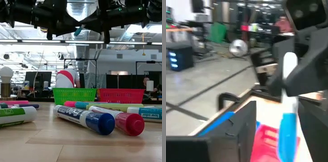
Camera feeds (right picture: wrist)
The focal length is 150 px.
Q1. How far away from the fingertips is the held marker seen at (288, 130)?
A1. About 0.7in

